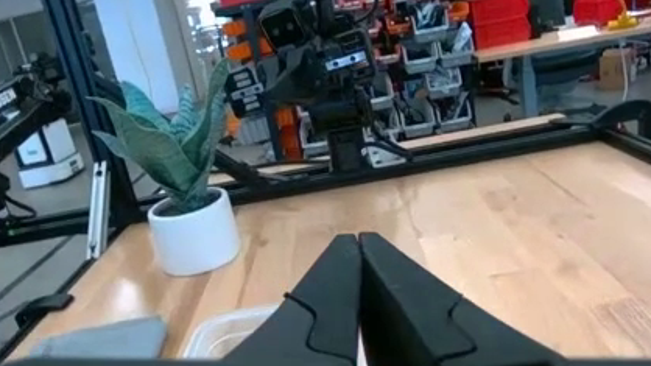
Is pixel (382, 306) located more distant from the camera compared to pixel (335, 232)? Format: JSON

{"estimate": false}

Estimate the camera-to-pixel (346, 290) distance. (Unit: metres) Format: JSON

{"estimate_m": 0.078}

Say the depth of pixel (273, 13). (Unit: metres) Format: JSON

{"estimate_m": 0.558}

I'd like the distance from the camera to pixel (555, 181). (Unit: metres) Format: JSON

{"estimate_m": 0.627}

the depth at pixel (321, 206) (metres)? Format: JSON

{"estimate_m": 0.707}

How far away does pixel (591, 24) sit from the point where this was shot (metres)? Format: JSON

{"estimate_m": 2.377}

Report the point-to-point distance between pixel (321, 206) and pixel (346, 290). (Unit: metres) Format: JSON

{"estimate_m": 0.630}

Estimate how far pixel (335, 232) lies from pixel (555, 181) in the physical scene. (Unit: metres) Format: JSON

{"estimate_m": 0.277}

